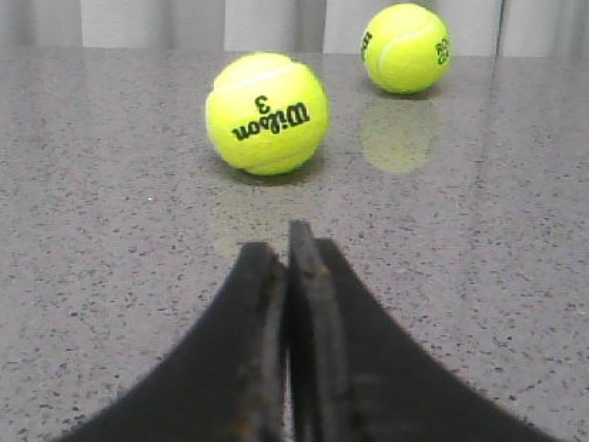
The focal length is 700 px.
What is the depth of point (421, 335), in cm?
26.0
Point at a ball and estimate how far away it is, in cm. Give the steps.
Position in the image: (265, 106)
Edges: (206, 114), (327, 114)
Size in the image = 327 - 206 = 121 px
Physical size ≈ 6.6 cm
Distance from the camera = focal length × physical size / size in the image = 700 × 6.6 / 121 = 38.2 cm
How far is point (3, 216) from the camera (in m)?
0.352
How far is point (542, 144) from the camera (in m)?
0.441
